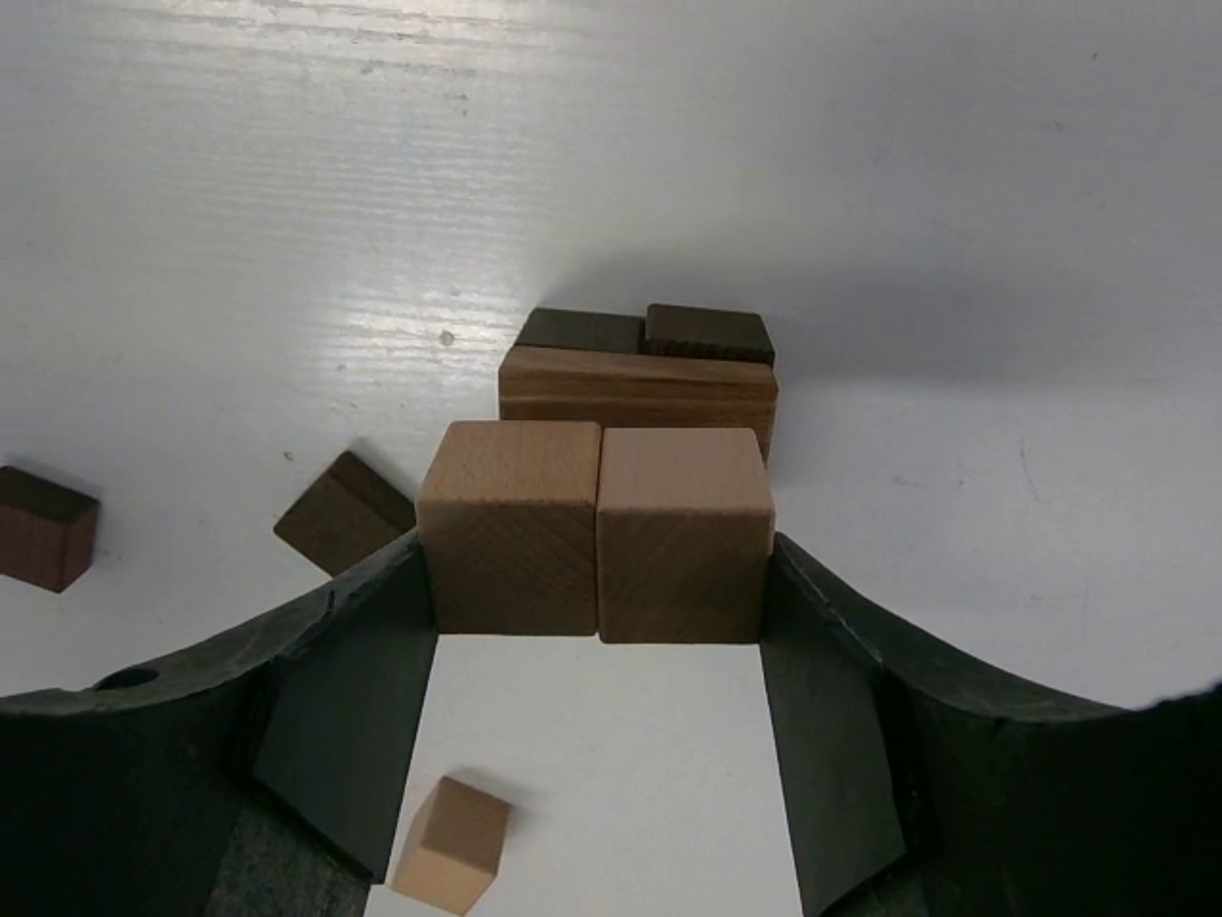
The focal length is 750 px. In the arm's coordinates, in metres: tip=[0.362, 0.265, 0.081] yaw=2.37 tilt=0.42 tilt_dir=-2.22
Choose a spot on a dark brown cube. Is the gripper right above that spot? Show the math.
Dark brown cube: at (48, 520)
Spot straight below the gripper: (599, 547)
Offset right in the picture ≈ -0.168 m
Offset up in the picture ≈ -0.030 m (as if seen from straight overhead; perspective puts the point's pixel above the landing spot)
Picture right, in the arm's axes = (cos(yaw), sin(yaw)) = (cos(2.37), sin(2.37)) = (-0.717, 0.697)
Picture up, in the arm's axes = (-sin(yaw), cos(yaw)) = (-0.697, -0.717)
Move = offset right × picture right + offset up × picture up = -0.168 × (-0.717, 0.697) + (-0.030) × (-0.697, -0.717) = (0.141, -0.096) m
New position = tip + move = (0.362, 0.265) + (0.141, -0.096) = (0.503, 0.169) m
Distance to move = √(0.141² + (-0.096)²) = 0.171 m
Lined up (within 0.02 m)? 0.171 ≥ 0.02, so no
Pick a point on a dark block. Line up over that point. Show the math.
Dark block: at (676, 329)
Spot straight below the gripper: (599, 547)
Offset right in the picture ≈ 0.015 m
Offset up in the picture ≈ 0.031 m
Picture right, in the arm's axes = (cos(yaw), sin(yaw)) = (cos(2.37), sin(2.37)) = (-0.717, 0.697)
Picture up, in the arm's axes = (-sin(yaw), cos(yaw)) = (-0.697, -0.717)
Move = offset right × picture right + offset up × picture up = 0.015 × (-0.717, 0.697) + 0.031 × (-0.697, -0.717) = (-0.032, -0.012) m
New position = tip + move = (0.362, 0.265) + (-0.032, -0.012) = (0.330, 0.253) m
Distance to move = √((-0.032)² + (-0.012)²) = 0.034 m
Lined up before the move (within 0.02 m)? 0.034 ≥ 0.02, so no
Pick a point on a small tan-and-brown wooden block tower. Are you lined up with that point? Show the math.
Small tan-and-brown wooden block tower: at (684, 497)
Spot straight below the gripper: (599, 547)
Offset right in the picture ≈ 0.016 m
Offset up in the picture ≈ 0.020 m
Picture right, in the arm's axes = (cos(yaw), sin(yaw)) = (cos(2.37), sin(2.37)) = (-0.717, 0.697)
Picture up, in the arm's axes = (-sin(yaw), cos(yaw)) = (-0.697, -0.717)
Move = offset right × picture right + offset up × picture up = 0.016 × (-0.717, 0.697) + 0.020 × (-0.697, -0.717) = (-0.025, -0.003) m
New position = tip + move = (0.362, 0.265) + (-0.025, -0.003) = (0.337, 0.262) m
Distance to move = √((-0.025)² + (-0.003)²) = 0.025 m
Lined up (within 0.02 m)? 0.025 ≥ 0.02, so no
